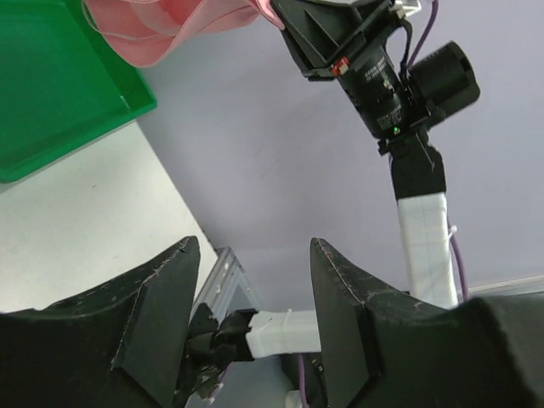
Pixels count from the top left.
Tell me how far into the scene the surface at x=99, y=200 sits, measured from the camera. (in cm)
Looks like 54.9 centimetres.
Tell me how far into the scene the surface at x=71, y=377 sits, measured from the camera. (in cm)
Looks like 5.8 centimetres.
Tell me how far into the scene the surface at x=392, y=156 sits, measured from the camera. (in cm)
Looks like 39.0 centimetres.
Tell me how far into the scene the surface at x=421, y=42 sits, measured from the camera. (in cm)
Looks like 50.9 centimetres.
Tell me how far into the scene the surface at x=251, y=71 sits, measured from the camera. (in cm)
Looks like 65.8 centimetres.
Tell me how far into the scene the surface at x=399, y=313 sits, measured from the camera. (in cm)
Looks like 6.4 centimetres.
